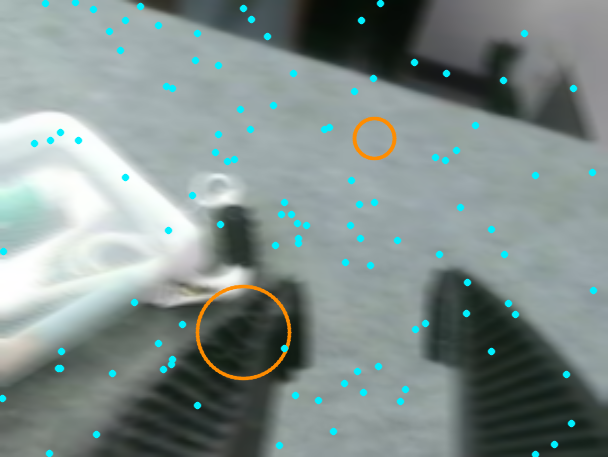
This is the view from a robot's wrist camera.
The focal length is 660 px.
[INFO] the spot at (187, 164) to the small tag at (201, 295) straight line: 91 millimeters
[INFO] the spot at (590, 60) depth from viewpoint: 1219 millimeters
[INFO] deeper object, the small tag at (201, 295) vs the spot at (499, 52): The spot at (499, 52)
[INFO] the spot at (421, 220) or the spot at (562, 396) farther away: The spot at (421, 220)
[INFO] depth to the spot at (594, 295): 381 millimeters
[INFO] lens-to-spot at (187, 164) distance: 383 millimeters
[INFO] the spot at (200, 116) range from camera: 413 millimeters
